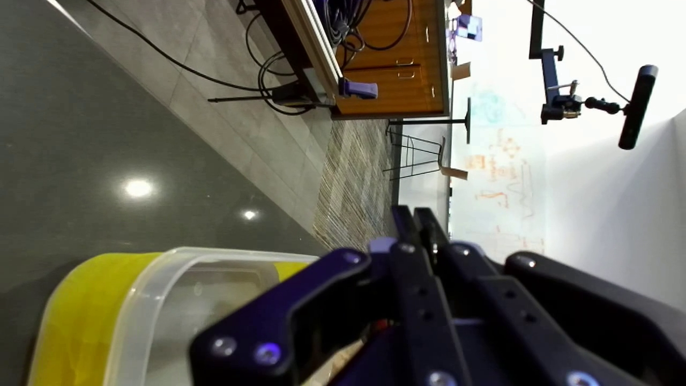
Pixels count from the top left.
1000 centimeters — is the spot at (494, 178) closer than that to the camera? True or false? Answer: True
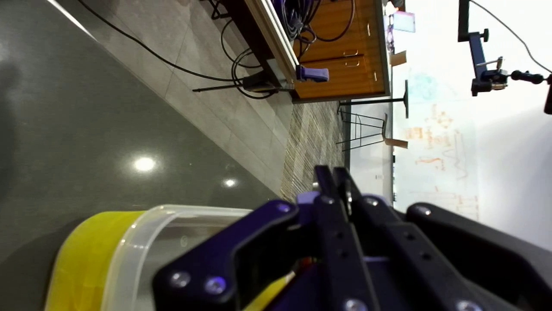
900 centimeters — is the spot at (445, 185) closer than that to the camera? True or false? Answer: True
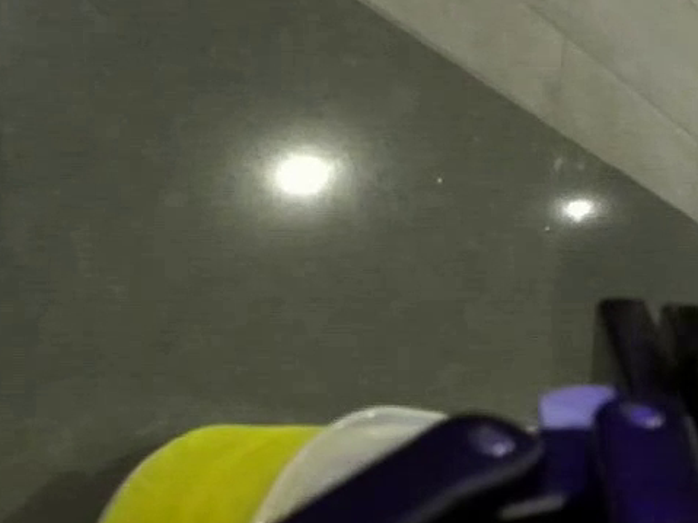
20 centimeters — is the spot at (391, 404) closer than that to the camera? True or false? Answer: False
